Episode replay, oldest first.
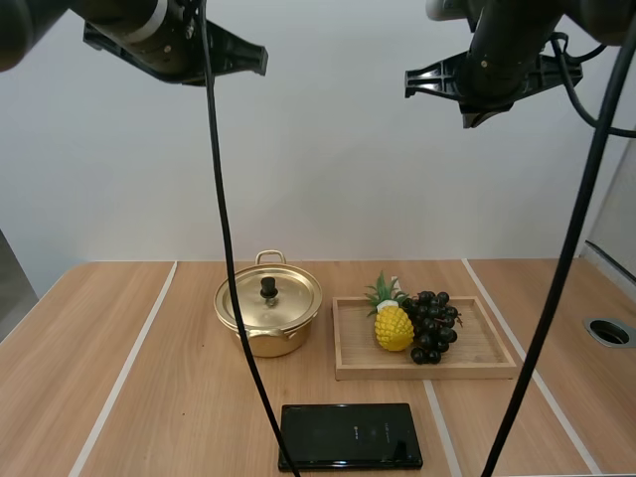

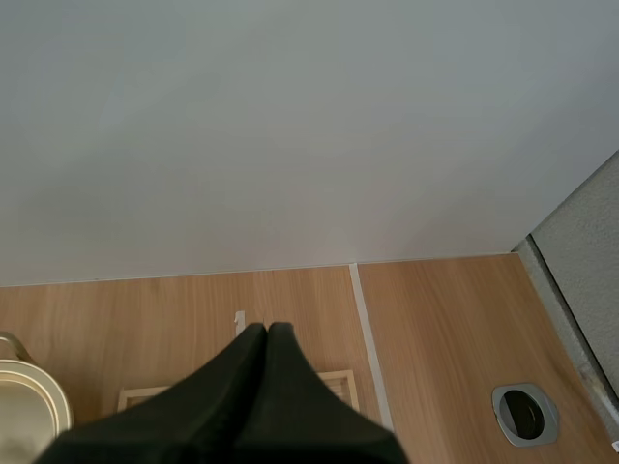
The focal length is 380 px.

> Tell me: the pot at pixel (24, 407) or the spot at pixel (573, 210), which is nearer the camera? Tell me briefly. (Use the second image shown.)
Should be the pot at pixel (24, 407).
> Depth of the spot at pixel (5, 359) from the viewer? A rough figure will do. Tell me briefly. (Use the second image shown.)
Looks like 367 millimetres.
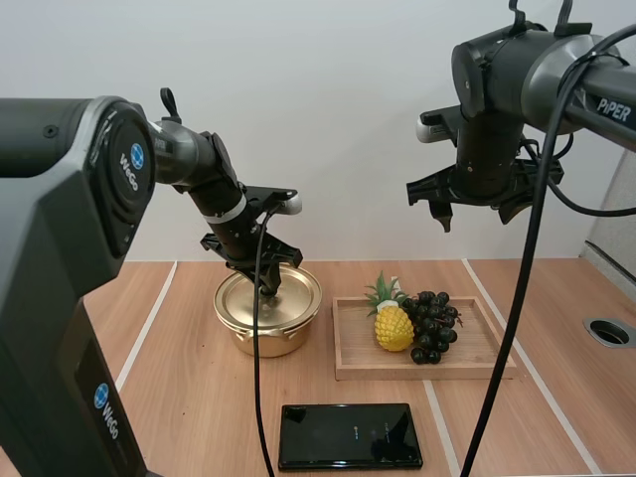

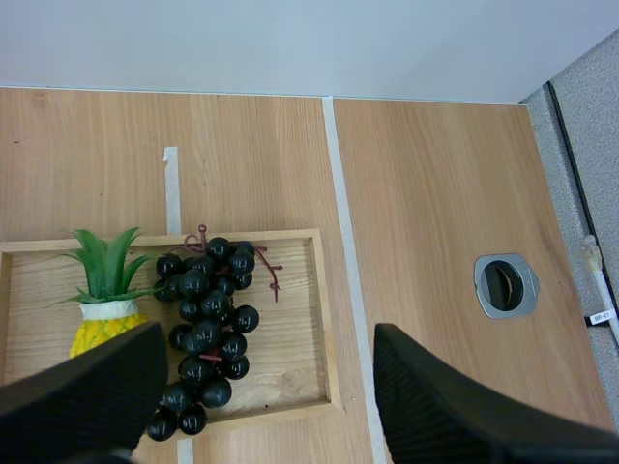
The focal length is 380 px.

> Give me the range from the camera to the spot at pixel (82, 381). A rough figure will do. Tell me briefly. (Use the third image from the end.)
Its depth is about 431 millimetres.
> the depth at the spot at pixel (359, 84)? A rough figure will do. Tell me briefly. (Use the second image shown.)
It's roughly 290 millimetres from the lens.
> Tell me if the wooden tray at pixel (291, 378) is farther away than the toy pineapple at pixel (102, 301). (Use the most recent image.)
Yes.
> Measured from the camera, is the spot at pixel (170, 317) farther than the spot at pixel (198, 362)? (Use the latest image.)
Yes.
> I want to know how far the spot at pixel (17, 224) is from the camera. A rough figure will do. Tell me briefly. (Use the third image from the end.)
It's roughly 379 millimetres from the lens.
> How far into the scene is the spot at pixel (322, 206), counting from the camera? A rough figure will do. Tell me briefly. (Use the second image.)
Somewhere near 422 millimetres.
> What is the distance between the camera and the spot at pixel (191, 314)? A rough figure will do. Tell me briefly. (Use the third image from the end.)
It's 487 millimetres away.
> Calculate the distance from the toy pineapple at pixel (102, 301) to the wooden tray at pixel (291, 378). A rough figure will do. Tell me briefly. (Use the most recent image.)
Approximately 165 millimetres.
